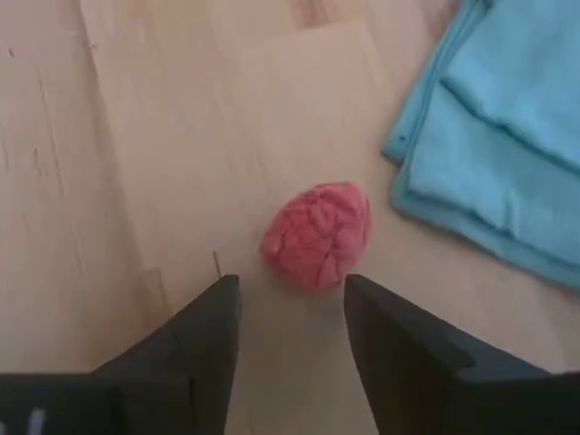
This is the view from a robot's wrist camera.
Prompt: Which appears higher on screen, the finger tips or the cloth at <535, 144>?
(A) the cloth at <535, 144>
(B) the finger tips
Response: A

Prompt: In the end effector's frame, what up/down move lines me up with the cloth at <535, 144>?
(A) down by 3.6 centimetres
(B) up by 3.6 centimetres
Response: B

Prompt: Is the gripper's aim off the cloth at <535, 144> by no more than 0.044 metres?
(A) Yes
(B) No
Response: B

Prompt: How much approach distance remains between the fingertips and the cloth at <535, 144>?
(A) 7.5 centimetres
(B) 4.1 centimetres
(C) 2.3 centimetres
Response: C

